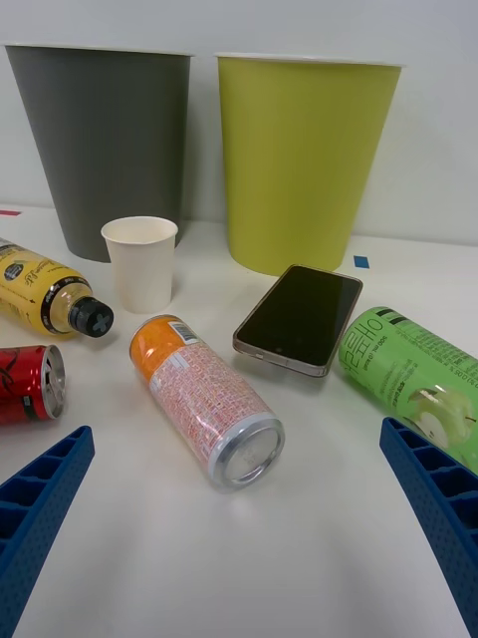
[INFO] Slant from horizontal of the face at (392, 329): 21°
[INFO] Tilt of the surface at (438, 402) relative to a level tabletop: 66°
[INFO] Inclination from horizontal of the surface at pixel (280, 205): 85°
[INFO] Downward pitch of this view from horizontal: 33°
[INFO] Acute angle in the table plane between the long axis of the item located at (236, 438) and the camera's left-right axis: 54°
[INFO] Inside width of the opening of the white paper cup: 0.063 m
